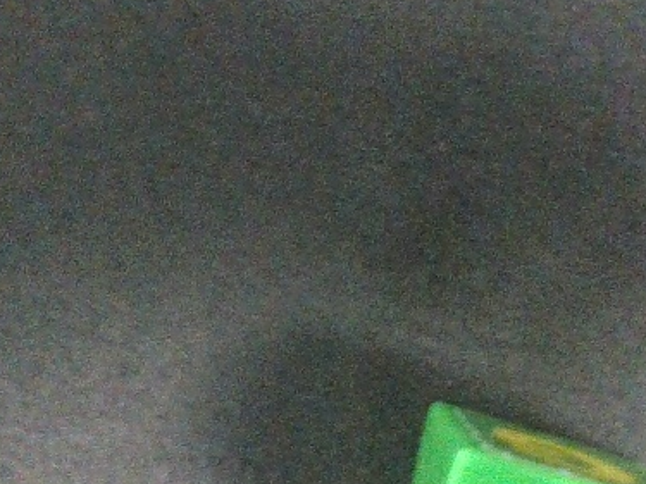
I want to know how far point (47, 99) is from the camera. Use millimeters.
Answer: around 151 millimeters
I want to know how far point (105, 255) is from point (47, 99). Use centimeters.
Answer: around 2.4 centimeters
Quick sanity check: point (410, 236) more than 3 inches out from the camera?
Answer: yes
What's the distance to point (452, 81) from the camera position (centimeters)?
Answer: around 14.8 centimeters
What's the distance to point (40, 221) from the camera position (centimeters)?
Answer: around 15.0 centimeters
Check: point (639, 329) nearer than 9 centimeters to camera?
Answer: no
